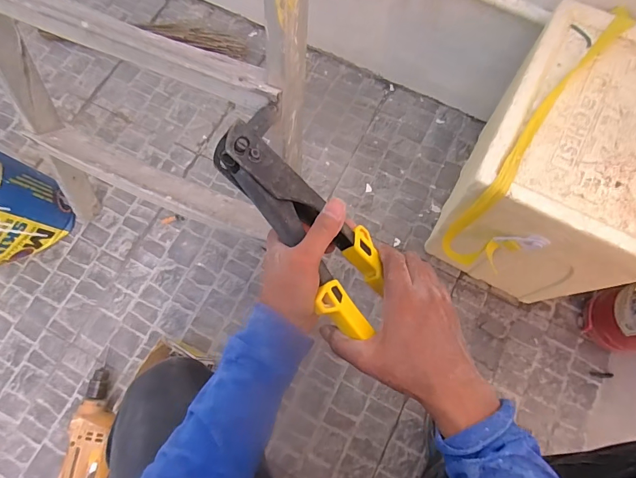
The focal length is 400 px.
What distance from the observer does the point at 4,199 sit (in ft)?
2.181

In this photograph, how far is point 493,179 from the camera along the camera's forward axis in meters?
0.460

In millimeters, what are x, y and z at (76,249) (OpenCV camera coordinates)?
(-498, 22, 817)

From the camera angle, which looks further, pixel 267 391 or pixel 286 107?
pixel 286 107

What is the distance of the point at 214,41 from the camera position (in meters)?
0.892

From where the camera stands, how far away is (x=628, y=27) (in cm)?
51.6

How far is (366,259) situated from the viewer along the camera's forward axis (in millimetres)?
371

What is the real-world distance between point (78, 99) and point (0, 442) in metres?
0.725

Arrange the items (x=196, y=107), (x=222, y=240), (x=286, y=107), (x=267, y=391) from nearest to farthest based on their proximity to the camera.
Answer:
(x=267, y=391)
(x=286, y=107)
(x=222, y=240)
(x=196, y=107)

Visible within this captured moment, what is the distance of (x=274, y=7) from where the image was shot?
0.983 ft

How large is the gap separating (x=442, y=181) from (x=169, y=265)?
585 millimetres

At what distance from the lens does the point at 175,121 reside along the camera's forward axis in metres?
0.910

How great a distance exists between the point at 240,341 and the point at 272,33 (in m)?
0.246

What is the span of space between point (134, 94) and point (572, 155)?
0.889 meters

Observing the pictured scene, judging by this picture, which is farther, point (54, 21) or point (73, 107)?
point (73, 107)

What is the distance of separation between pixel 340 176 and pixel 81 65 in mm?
682

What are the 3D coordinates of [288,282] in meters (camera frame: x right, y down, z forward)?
(-0.023, 0.035, 0.316)

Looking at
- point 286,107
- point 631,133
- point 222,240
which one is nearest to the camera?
point 286,107

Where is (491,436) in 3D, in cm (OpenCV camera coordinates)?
(12.1, 13.7, 27.5)

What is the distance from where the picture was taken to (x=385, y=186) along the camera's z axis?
0.828 meters

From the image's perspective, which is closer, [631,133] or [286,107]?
[286,107]

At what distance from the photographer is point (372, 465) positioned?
0.685m

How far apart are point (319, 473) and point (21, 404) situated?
22.14 inches
